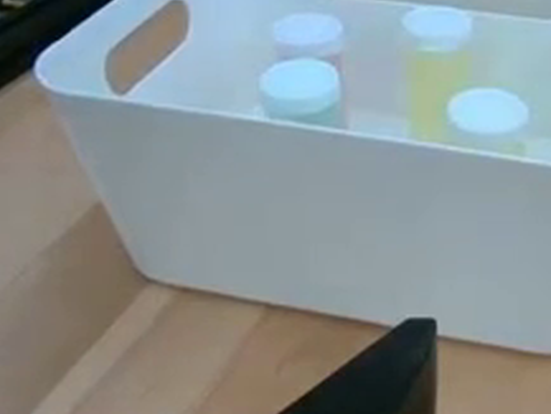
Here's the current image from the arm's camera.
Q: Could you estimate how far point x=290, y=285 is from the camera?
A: It's about 278 mm away.
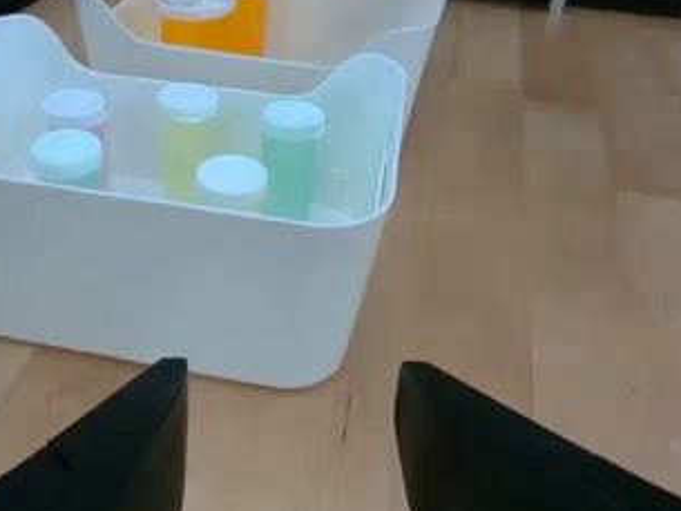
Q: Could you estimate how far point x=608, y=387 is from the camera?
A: It's about 293 mm away.
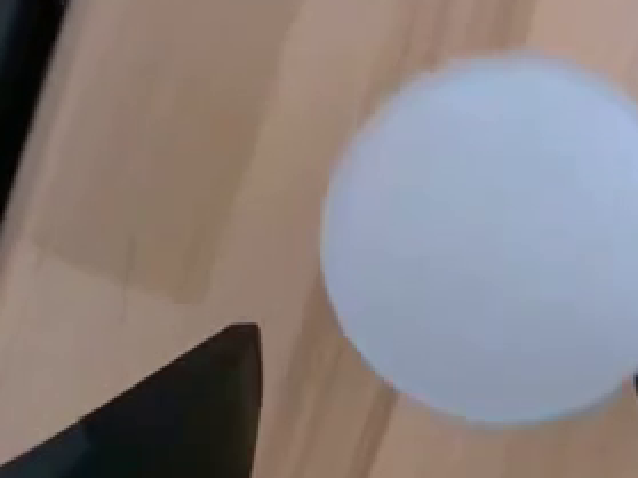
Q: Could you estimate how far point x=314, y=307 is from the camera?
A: It's about 155 mm away.
